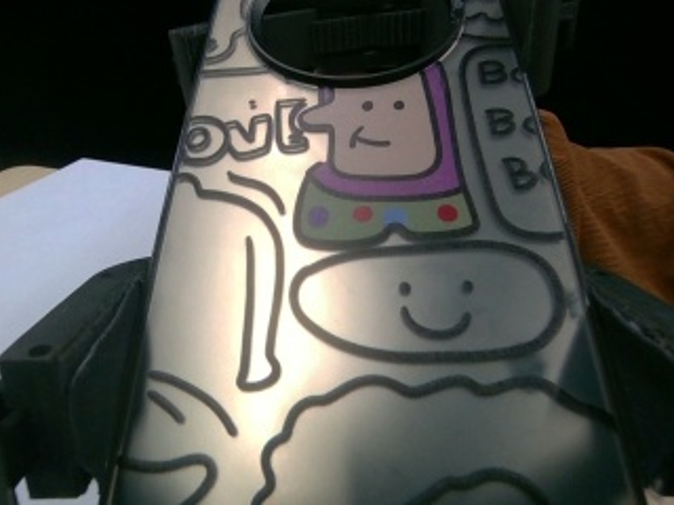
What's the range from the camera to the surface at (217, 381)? 70 mm
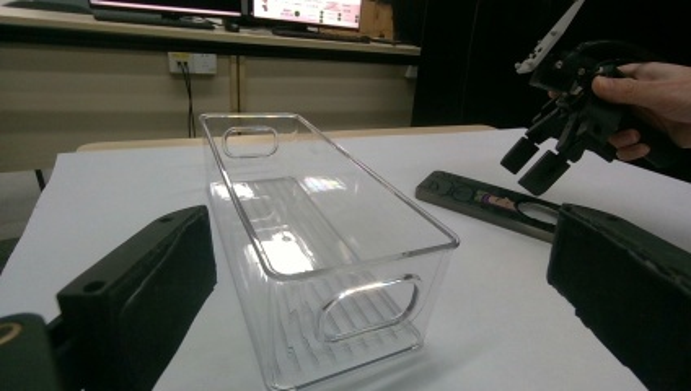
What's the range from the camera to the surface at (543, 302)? 253 mm
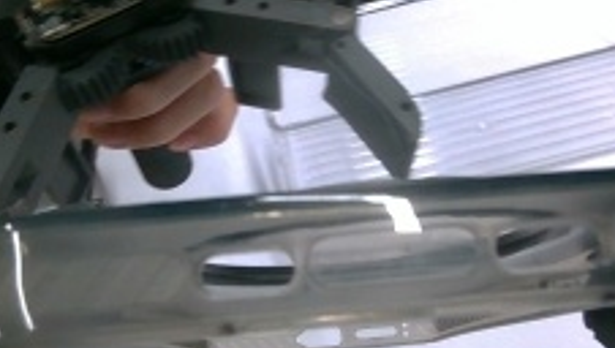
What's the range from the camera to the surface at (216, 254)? 61 mm
